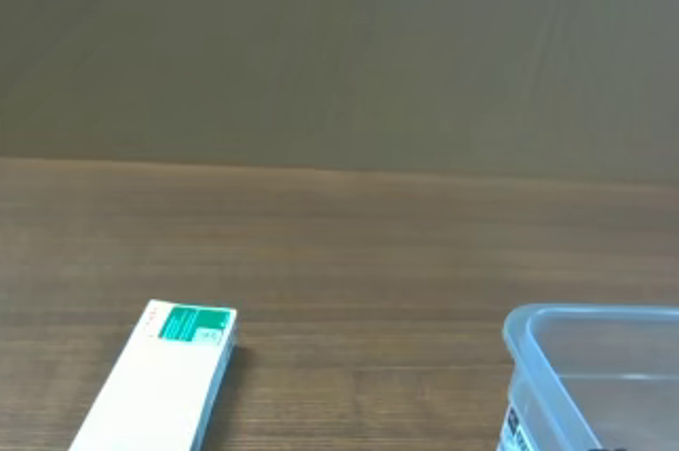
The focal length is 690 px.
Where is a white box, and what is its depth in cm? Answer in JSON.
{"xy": [142, 433], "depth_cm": 30.1}
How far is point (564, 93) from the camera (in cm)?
59.5
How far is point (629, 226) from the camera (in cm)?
56.5
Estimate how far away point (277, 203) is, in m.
0.561
